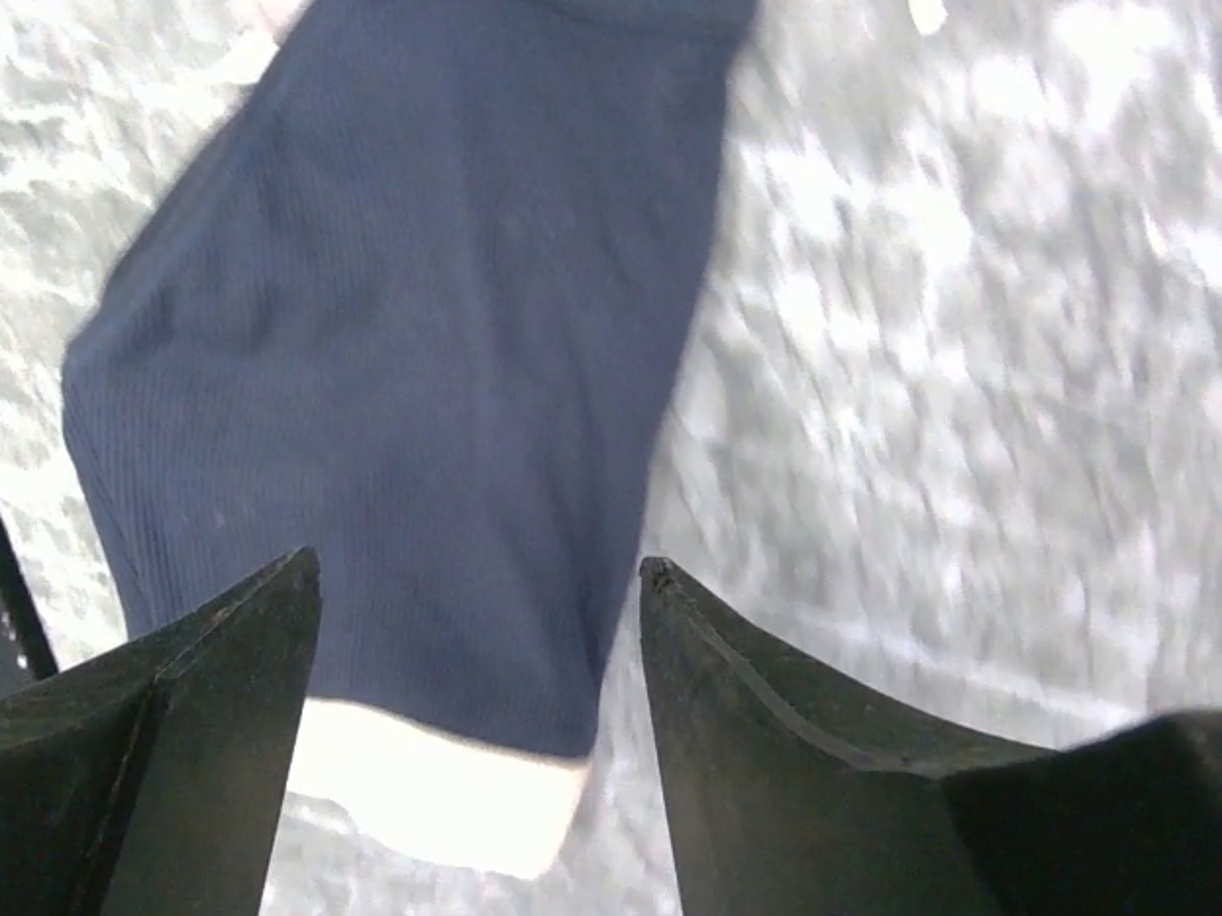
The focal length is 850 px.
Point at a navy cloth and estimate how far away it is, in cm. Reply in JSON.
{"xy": [371, 363], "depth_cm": 20.8}
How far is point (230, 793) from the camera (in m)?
0.103
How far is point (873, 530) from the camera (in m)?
0.211
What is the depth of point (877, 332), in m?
0.193
